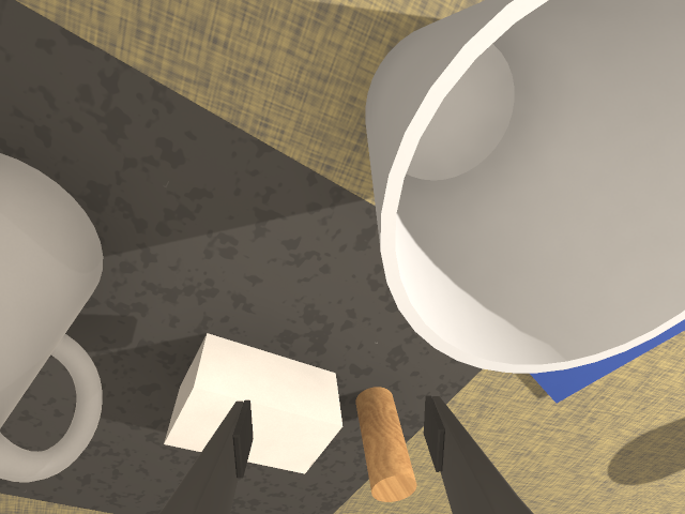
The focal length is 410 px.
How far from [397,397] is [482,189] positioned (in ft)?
0.490

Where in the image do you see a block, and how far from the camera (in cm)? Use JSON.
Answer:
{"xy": [275, 395], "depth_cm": 20.5}

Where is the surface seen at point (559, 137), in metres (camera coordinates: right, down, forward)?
(0.078, -0.043, 0.147)

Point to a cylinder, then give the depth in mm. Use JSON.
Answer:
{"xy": [384, 447], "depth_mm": 218}

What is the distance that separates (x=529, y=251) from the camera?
138 mm

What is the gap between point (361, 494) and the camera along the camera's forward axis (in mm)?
312

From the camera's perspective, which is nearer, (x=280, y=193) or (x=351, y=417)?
(x=280, y=193)

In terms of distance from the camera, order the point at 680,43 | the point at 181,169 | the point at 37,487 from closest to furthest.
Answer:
the point at 680,43
the point at 181,169
the point at 37,487

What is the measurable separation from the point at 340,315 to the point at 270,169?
87 millimetres

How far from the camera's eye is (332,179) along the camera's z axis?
0.592 ft

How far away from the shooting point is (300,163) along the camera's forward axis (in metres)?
0.175

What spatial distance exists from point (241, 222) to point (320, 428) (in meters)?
0.112

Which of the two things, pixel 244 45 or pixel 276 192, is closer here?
pixel 244 45

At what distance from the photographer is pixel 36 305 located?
0.137 metres

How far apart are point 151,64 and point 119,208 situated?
2.41 inches

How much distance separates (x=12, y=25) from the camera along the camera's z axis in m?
0.139

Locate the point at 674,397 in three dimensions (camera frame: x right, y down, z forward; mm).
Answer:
(239, 101, 295)

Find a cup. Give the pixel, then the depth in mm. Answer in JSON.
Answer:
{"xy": [534, 179], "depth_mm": 154}

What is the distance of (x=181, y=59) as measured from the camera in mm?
150

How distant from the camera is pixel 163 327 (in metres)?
0.210
